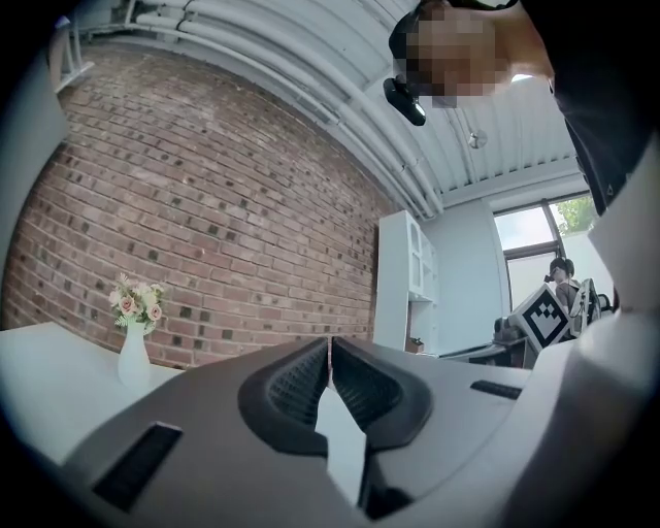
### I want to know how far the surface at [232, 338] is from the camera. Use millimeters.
578 millimeters

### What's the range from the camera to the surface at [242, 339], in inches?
24 inches

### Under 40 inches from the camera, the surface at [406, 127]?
no

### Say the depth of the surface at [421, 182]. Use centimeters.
166 centimeters

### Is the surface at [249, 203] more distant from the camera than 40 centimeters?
yes

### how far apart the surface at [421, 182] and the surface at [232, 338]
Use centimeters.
231 centimeters

